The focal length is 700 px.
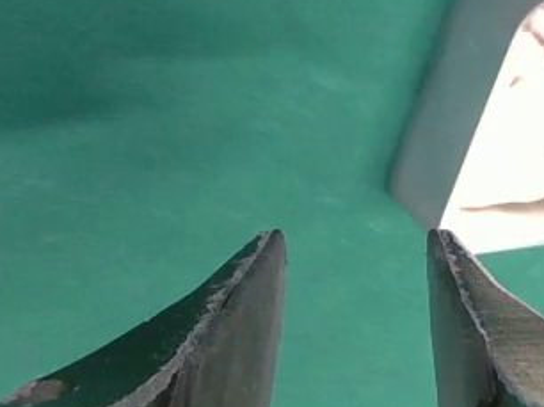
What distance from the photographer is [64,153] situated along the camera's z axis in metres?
0.17

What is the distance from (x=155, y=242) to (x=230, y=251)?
0.081 feet

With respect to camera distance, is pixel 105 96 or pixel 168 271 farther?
pixel 168 271

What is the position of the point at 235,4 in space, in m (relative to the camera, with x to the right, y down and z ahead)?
(-0.009, -0.048, 0.169)

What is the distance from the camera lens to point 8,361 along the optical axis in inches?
8.16

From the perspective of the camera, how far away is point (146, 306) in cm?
21.7

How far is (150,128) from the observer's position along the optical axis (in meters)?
0.18

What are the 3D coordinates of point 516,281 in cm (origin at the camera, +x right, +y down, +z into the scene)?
(11.2, 3.6, 30.9)

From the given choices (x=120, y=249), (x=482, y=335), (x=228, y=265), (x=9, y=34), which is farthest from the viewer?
(x=120, y=249)

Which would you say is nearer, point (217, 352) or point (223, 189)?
point (217, 352)

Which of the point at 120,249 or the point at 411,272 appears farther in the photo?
the point at 411,272

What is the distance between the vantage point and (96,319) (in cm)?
21.2

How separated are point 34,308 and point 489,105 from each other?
13.6 centimetres

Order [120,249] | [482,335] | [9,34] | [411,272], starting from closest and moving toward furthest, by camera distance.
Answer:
[482,335] < [9,34] < [120,249] < [411,272]

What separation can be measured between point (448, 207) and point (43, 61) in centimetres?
12.1

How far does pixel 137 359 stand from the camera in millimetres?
87

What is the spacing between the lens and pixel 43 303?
0.655 ft

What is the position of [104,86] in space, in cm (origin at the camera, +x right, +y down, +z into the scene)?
(-3.8, -2.8, 16.8)

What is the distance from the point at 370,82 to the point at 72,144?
83 millimetres

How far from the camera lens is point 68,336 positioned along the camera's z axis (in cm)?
21.1

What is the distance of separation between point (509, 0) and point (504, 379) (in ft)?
0.47

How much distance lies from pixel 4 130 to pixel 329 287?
0.12m

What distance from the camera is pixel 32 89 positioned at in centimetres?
16.2
